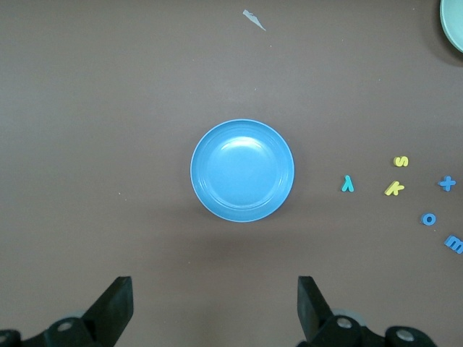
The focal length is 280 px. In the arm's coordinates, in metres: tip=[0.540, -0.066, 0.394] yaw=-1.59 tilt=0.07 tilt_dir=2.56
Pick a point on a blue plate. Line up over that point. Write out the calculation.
Blue plate: pixel (242, 171)
Spot straight below the gripper: (236, 178)
Error right in the picture: about 0.012 m
Error up in the picture: about 0.012 m
Picture right, in the arm's axes = (cos(yaw), sin(yaw)) = (cos(-1.59), sin(-1.59)) = (-0.019, -1.000)
Picture up, in the arm's axes = (-sin(yaw), cos(yaw)) = (1.000, -0.019)
Move = error right * picture right + error up * picture up = 0.012 * (-0.019, -1.000) + 0.012 * (1.000, -0.019) = (0.012, -0.012) m
Goal = tip + move = (0.540, -0.066) + (0.012, -0.012) = (0.552, -0.078) m
Length of the move = sqrt(0.012^2 + (-0.012)^2) = 0.017 m
Lined up before moving (within 0.02 m)? 0.017 < 0.02, so yes
